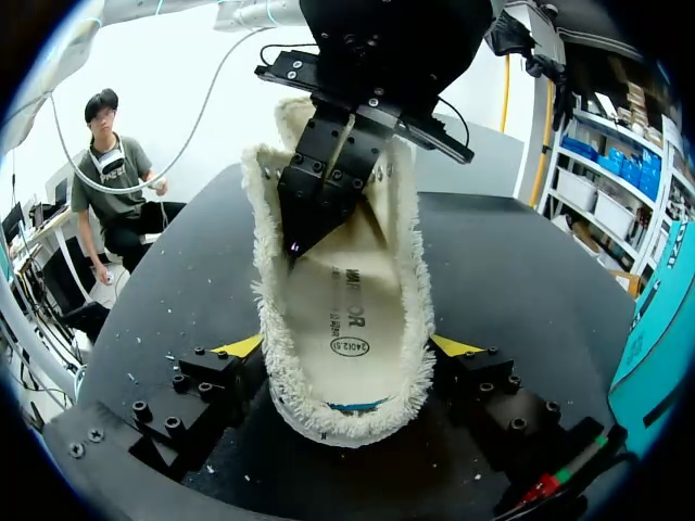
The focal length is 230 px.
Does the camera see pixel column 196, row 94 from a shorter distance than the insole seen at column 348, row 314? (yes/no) No
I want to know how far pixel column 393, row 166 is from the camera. 11.7 cm
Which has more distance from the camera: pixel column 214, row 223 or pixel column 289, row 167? Pixel column 214, row 223
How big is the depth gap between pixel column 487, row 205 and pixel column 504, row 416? 31.0 cm
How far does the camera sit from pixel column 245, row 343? 9.5 cm
